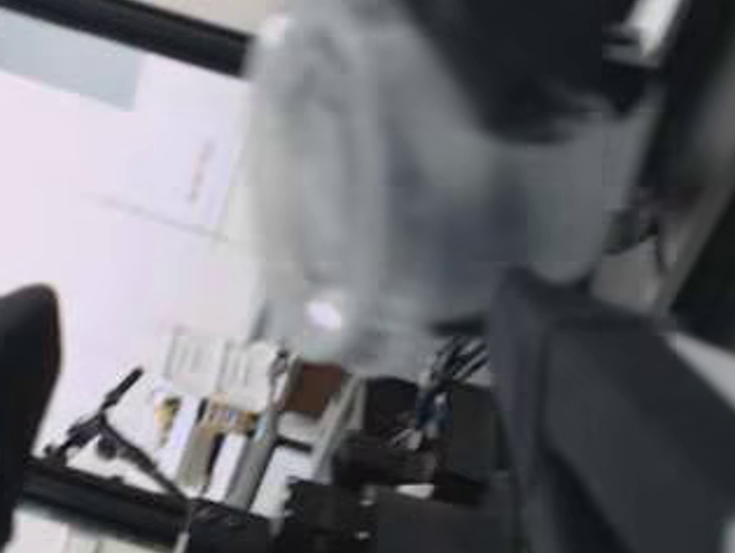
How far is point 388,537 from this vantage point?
2.538 ft

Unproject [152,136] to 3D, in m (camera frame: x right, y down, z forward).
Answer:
(-0.560, -0.367, 3.867)

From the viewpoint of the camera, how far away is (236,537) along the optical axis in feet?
2.66

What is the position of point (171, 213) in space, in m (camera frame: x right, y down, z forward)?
(-0.522, -0.169, 3.948)

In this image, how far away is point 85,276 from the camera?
13.306ft

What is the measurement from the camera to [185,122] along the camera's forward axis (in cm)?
384.1

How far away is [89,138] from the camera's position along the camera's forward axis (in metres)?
3.88

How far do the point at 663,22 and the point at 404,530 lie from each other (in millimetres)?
302

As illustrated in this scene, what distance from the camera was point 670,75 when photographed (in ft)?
2.60

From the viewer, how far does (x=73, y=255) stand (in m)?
4.03

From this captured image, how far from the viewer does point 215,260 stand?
3.99m

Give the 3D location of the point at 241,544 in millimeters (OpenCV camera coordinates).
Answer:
(-69, 147, 810)

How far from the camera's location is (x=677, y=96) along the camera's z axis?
794mm
